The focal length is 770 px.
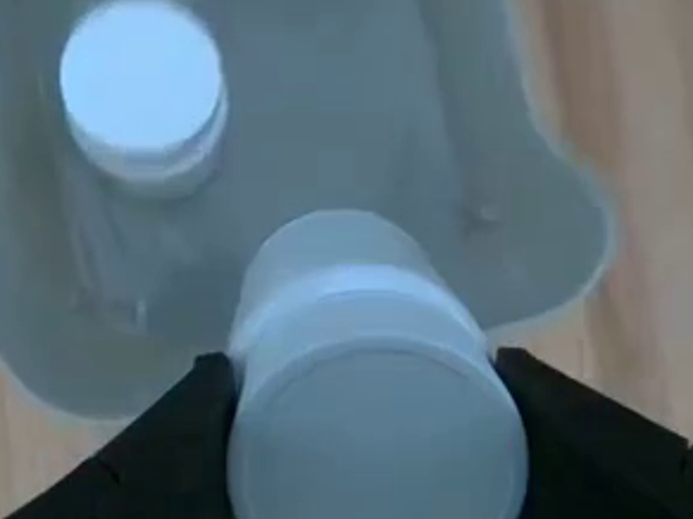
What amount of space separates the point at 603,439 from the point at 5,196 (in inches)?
8.00

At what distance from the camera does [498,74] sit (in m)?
0.258

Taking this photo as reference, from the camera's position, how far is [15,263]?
22.9 cm

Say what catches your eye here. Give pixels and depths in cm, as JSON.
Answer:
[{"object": "white pill bottle", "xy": [367, 422], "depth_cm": 8.8}]

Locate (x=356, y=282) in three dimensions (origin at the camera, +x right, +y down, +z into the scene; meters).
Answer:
(0.001, 0.003, 0.101)

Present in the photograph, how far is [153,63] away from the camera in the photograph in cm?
18.6

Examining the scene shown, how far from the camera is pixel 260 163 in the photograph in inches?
9.60

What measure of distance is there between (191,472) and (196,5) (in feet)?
0.654

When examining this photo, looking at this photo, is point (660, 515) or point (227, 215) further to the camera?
point (227, 215)

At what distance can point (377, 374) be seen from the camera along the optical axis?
0.087 m

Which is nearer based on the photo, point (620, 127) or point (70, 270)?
point (70, 270)

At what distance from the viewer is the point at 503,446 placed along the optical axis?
0.090 metres

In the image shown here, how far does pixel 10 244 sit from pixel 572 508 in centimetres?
19.7

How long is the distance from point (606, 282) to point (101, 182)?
0.167 meters

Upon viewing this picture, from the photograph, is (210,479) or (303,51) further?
(303,51)

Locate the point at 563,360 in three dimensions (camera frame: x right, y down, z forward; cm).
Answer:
(7.0, 3.3, 25.9)

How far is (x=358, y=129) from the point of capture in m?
0.250

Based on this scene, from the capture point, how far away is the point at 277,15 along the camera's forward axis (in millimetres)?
246
